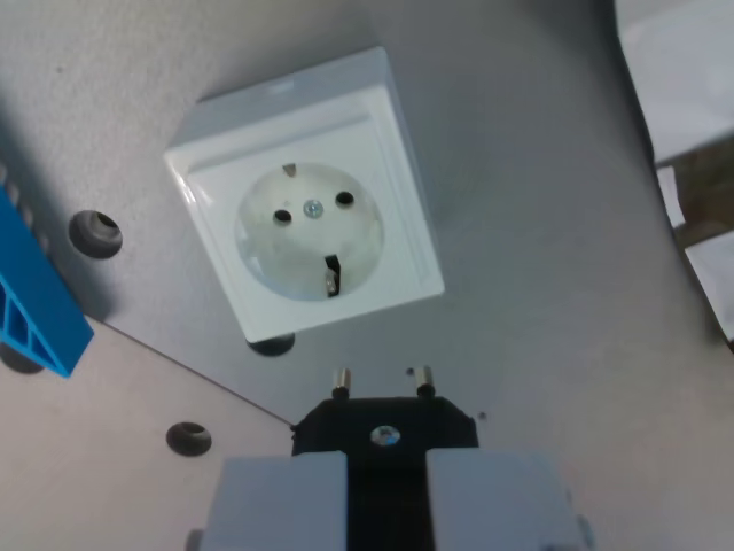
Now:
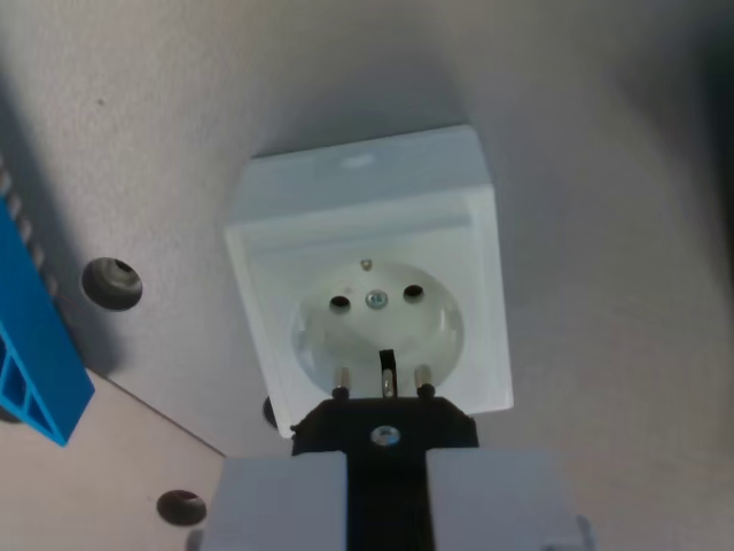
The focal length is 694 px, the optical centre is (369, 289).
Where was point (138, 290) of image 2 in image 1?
[119, 240]
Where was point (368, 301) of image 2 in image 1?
[306, 211]
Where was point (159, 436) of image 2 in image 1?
[159, 373]
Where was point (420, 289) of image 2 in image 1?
[350, 196]
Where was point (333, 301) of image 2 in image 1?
[276, 215]
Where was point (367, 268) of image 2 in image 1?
[292, 174]
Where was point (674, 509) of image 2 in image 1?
[640, 392]
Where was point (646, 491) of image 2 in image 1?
[609, 378]
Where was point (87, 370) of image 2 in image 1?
[86, 316]
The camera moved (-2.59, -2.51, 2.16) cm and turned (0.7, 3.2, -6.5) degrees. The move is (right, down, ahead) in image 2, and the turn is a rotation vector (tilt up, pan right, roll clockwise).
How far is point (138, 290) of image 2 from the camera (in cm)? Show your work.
Same point in image 1: (119, 240)
Lens distortion: small
With the camera's turn undone = (119, 240) rotated by (-0.7, -3.2, 6.5) degrees = (82, 217)
Shift in y = 217 - 290 = -73 px
Pixels from centre = 217 - 289 = -72 px
Depth = (focal length · move down - pixels from centre · move ahead) / shift = (694 · (-2.51) - (-72) · 2.16) / (-73) = (-1741.94 - (-155.52)) / (-73) = -1586.42 / (-73) = 21.7 cm
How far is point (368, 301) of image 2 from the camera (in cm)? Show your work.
Same point in image 1: (306, 211)
Lens distortion: small
With the camera's turn undone = (306, 211) rotated by (-0.7, -3.2, 6.5) degrees = (276, 210)
Shift in x = 276 - 368 = -92 px
Pixels from centre = 276 - 369 = -93 px
Depth = (focal length · move right - pixels from centre · move ahead) / shift = (694 · (-2.59) - (-93) · 2.16) / (-92) = (-1797.46 - (-200.88)) / (-92) = -1596.58 / (-92) = 17.4 cm
